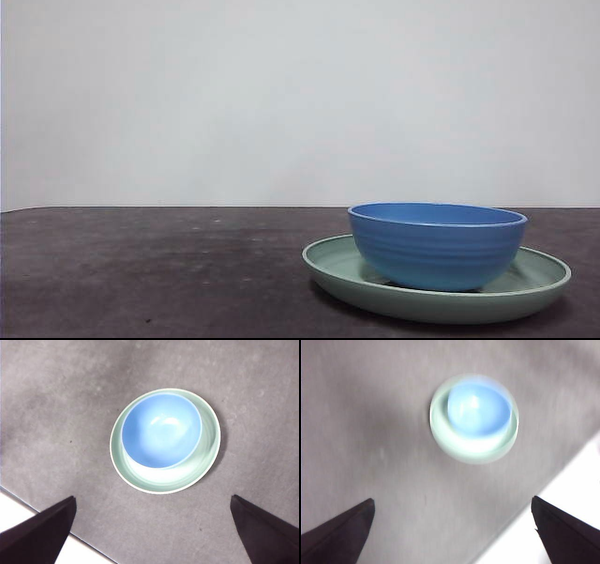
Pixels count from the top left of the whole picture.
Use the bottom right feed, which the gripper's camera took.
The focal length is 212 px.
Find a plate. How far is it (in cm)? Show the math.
Pixel: (455, 440)
Edges: (429, 419), (518, 419)
Size in pixels = 518 − 429 = 89 px
Actual size ≈ 21.2 cm
Depth = focal length × actual size ÷ size in pixels = 212 × 21.2 ÷ 89 = 50.5 cm
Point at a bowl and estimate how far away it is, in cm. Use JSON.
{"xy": [478, 408], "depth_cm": 49.0}
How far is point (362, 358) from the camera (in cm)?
49.7
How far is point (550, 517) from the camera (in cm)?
9.9
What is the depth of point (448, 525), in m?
0.425
